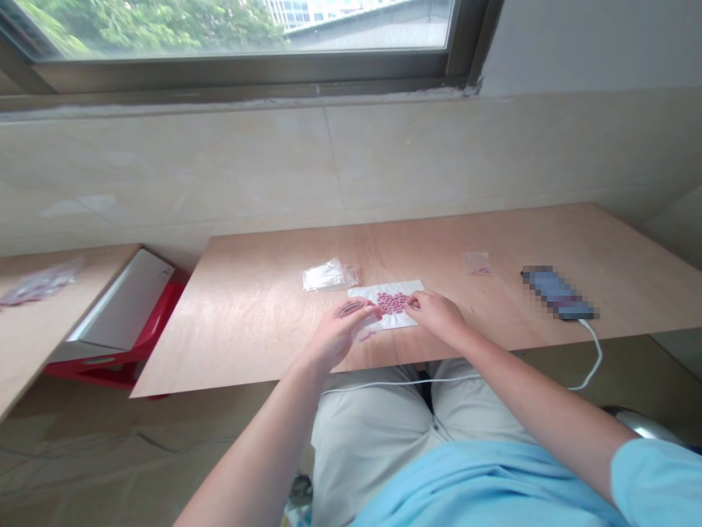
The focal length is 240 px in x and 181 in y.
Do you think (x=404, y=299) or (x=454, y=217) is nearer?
(x=404, y=299)

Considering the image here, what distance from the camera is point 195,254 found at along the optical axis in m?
0.83

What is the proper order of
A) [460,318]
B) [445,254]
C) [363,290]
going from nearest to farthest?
[460,318]
[363,290]
[445,254]

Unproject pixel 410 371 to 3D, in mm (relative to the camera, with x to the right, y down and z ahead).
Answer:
(134, 322, 521)

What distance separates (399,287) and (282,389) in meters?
0.33

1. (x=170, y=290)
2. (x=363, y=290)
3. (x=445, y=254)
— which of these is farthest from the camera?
(x=170, y=290)

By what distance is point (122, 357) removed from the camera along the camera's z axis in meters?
0.94

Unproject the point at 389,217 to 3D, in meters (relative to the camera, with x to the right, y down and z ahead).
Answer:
(0.114, -0.181, 0.695)

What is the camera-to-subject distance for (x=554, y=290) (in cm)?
49.5

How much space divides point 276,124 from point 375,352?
613mm

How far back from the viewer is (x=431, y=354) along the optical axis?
41.5 cm

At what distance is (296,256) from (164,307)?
45.9cm

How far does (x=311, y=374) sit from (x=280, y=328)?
0.649ft

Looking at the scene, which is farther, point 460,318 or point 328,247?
point 328,247

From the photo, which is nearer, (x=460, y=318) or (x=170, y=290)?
(x=460, y=318)

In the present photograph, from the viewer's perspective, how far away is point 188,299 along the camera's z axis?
0.58 meters

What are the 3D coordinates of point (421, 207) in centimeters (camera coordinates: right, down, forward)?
(20.3, -21.3, 66.5)

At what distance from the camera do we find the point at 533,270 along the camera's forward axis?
502mm

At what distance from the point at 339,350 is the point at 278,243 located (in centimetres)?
46.7

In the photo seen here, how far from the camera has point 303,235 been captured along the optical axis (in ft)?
2.37

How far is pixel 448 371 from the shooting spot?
44.9cm

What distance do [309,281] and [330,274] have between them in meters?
0.05

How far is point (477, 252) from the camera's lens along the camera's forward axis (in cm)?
58.4
